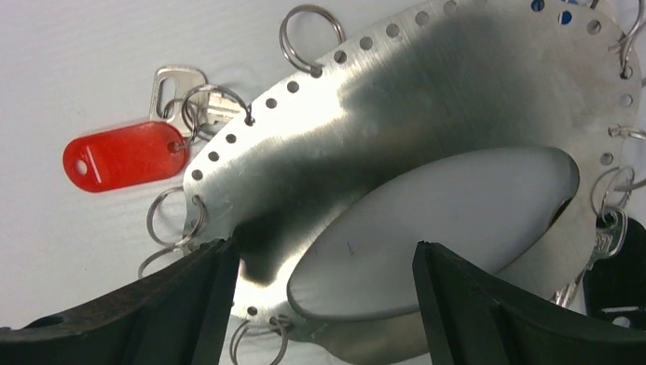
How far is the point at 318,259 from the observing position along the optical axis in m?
0.16

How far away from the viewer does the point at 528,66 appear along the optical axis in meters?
0.14

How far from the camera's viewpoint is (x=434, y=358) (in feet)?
0.39

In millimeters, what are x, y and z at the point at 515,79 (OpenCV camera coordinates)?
(68, -36, 142)

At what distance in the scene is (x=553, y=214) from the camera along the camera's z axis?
14.9 cm

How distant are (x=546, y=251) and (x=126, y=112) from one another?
0.17 meters

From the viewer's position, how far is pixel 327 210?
0.15 m

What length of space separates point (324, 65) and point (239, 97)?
0.105 feet

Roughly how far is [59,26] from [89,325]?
0.13 metres

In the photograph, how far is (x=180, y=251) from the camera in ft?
0.53

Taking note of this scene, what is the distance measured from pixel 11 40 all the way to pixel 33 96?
0.02m

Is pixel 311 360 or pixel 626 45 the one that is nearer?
pixel 626 45

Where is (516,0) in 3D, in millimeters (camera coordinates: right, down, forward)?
(67, -62, 138)

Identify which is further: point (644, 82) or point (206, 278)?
point (644, 82)

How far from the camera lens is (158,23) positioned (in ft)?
0.49

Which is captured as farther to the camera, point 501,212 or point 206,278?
point 501,212

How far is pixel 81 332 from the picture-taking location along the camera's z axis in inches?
2.41
